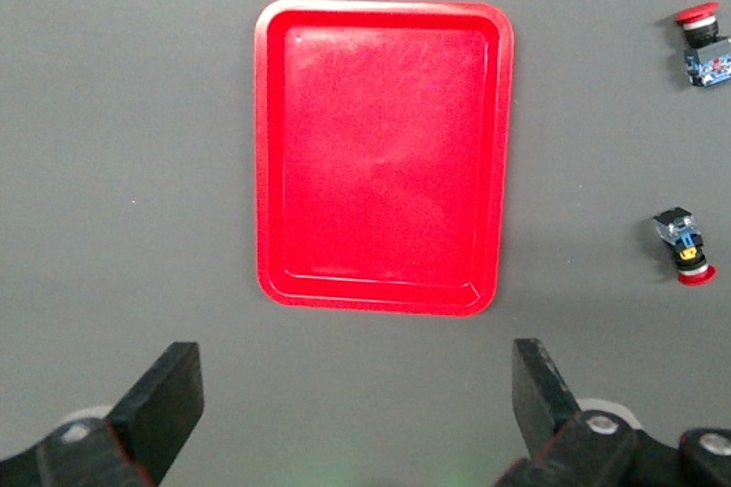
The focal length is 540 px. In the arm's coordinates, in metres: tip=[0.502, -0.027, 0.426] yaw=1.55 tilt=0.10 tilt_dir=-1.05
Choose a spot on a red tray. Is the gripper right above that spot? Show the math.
Red tray: pixel (382, 153)
Going straight down, the gripper lands at: (417, 175)
Error right in the picture ≈ -0.038 m
Error up in the picture ≈ 0.024 m
Picture right, in the arm's axes = (cos(yaw), sin(yaw)) = (cos(1.55), sin(1.55)) = (0.021, 1.000)
Picture up, in the arm's axes = (-sin(yaw), cos(yaw)) = (-1.000, 0.021)
Move = error right × picture right + error up × picture up = -0.038 × (0.021, 1.000) + 0.024 × (-1.000, 0.021) = (-0.025, -0.037) m
Target = tip + move = (0.502, -0.027) + (-0.025, -0.037) = (0.477, -0.064) m
Distance to move = √((-0.025)² + (-0.037)²) = 0.045 m
Lined up (within 0.02 m)? 0.045 ≥ 0.02, so no
